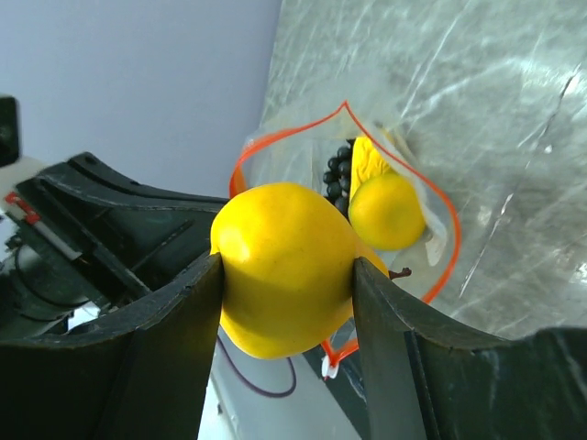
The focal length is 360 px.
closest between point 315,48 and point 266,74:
Point 315,48.
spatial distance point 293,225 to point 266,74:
62.4cm.
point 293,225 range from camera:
13.4cm.
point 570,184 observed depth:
25.6cm.
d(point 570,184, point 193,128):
59.4cm.
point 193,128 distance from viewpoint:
67.6cm.
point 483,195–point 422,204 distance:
5.3cm.
